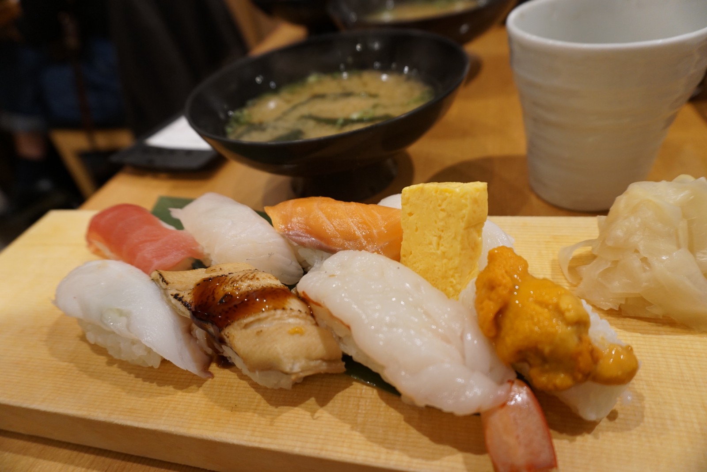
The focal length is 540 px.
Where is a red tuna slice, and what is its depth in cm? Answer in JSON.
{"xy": [140, 240], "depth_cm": 20.4}
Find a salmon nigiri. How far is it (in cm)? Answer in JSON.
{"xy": [339, 225], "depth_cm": 18.6}
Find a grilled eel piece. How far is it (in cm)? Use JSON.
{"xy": [253, 322], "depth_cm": 15.8}
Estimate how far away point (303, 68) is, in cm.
28.3
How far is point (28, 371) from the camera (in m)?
0.187
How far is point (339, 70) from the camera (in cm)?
28.6
